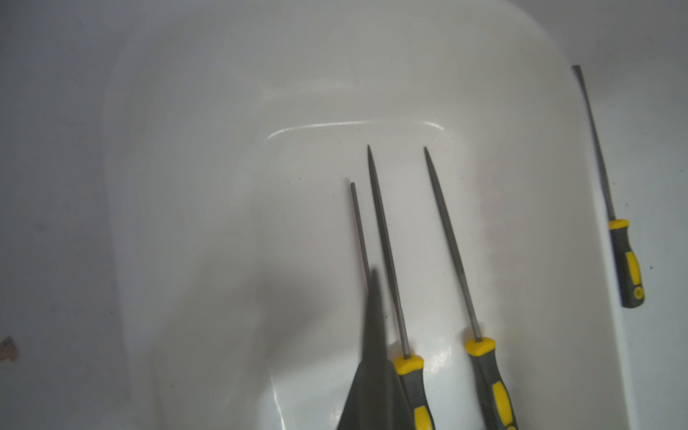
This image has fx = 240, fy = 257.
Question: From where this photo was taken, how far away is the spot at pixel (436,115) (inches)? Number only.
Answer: 5.9

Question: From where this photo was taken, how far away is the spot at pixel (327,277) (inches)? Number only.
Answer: 5.4

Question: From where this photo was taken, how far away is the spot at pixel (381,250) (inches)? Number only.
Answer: 5.7

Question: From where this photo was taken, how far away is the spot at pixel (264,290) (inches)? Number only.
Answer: 5.0

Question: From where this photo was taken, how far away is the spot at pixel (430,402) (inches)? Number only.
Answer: 5.8

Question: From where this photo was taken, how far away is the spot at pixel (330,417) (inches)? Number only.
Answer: 5.2

